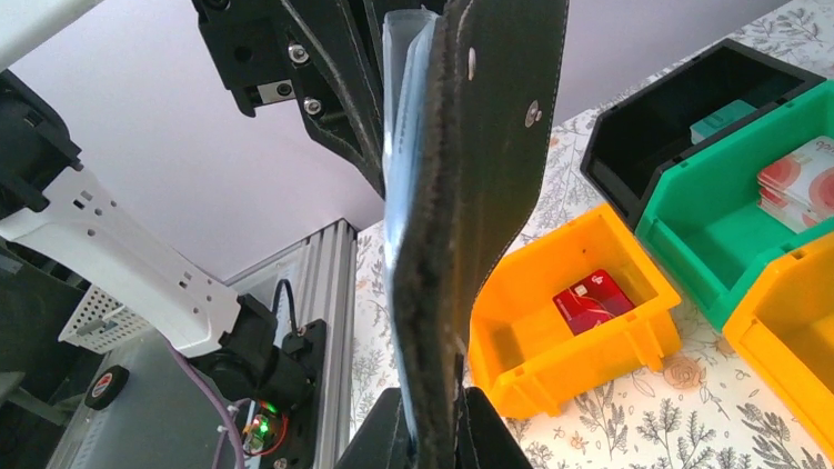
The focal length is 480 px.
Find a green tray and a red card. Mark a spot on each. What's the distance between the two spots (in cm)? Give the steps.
Green tray: at (713, 239), depth: about 42.0 cm
Red card: at (592, 300), depth: about 42.3 cm
Offset across the image: about 12.0 cm
Depth offset = 42.3 - 42.0 = 0.3 cm
Distance = sqrt(offset across the image^2 + depth offset^2) = sqrt(12.0^2 + 0.3^2) = 12.0 cm
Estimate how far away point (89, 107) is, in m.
0.641
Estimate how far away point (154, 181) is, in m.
0.724
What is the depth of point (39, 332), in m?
1.817
